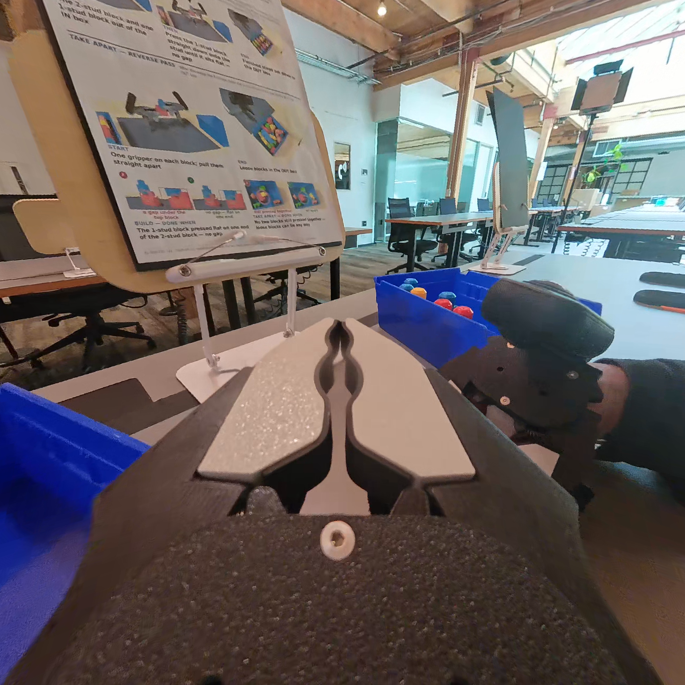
Checking: how far is pixel 47,318 from my camera right now? A rough figure will do. Write numbers in words.

Two hundred fifty centimetres.

Relative to the camera, is pixel 329,224 nearer than pixel 147,140? Return a boolean.

False

What is the depth separation between pixel 579,560 and pixel 275,197, the farther of the two? A rough figure will do. Write numbers in words.

Thirty-four centimetres.

I'd like the distance from the camera to pixel 429,364. A rough figure will do. Write numbers in words.

Forty-six centimetres.

Where along the depth axis is pixel 641,565, counting from the camera? A rough figure will do. Write numbers in words.

Twenty centimetres.

Measure the straight-line distance from pixel 147,140 to pixel 579,560. A rough figure will do. Write numbers in words.

Forty-three centimetres.

What's the 3D distance pixel 47,318 to pixel 275,197? A rough figure will do. Write numbers in words.

Three hundred twenty-five centimetres.

